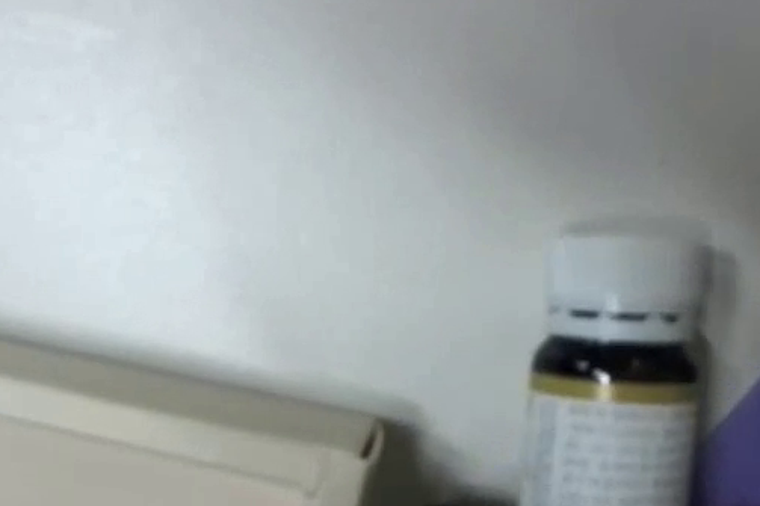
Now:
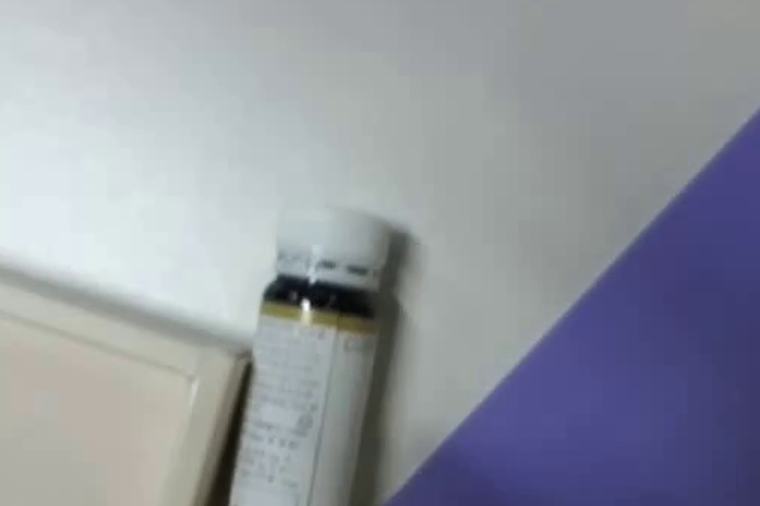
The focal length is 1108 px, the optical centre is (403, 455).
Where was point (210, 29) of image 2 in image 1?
out of view
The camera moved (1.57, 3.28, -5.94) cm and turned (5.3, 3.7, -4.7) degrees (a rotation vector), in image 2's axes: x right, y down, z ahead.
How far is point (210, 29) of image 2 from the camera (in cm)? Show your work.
In image 1: out of view, so can't triangulate
Estimated depth ~ 22.4 cm
